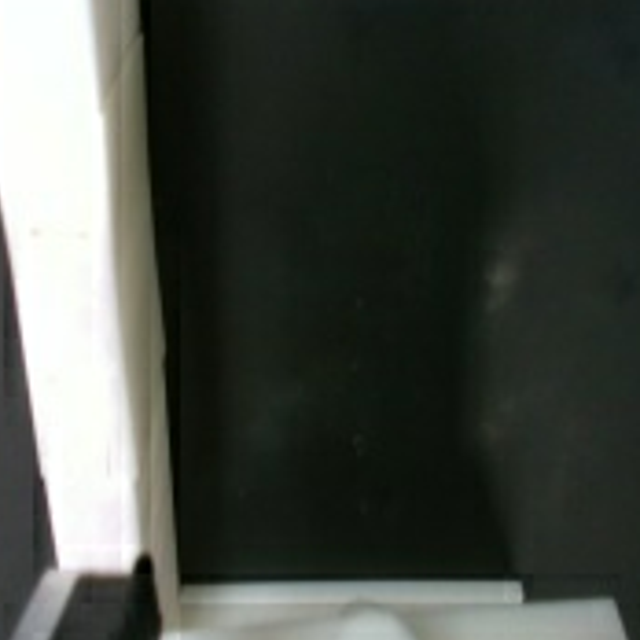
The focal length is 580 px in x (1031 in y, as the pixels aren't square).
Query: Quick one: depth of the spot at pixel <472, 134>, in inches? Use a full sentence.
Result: The z-distance from the camera to the spot at pixel <472, 134> is 6 inches.
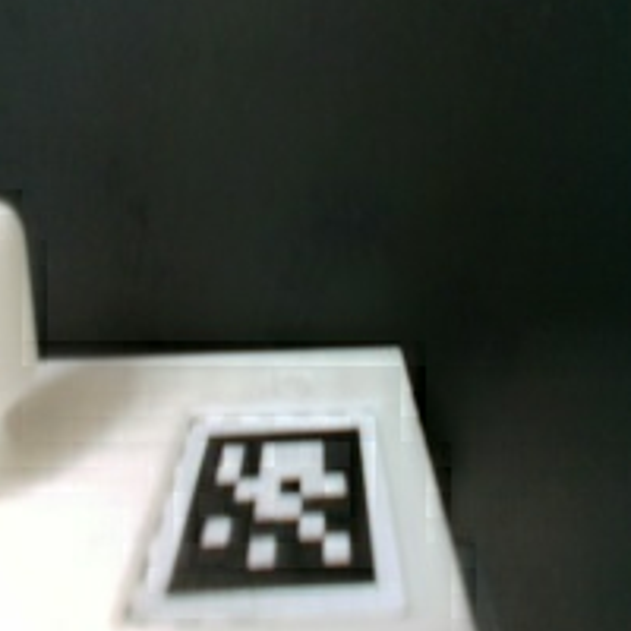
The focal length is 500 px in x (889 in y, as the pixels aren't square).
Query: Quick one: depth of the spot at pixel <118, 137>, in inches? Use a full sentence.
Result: The z-distance from the camera to the spot at pixel <118, 137> is 3 inches.
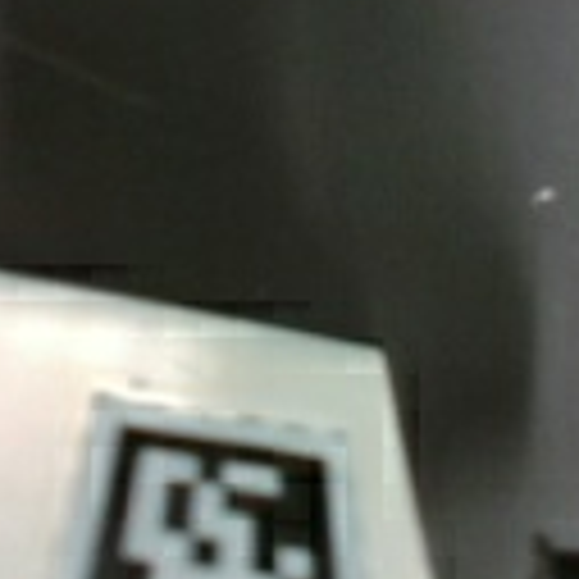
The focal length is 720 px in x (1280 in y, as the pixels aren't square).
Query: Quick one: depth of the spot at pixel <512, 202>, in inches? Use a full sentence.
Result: The z-distance from the camera to the spot at pixel <512, 202> is 3 inches.
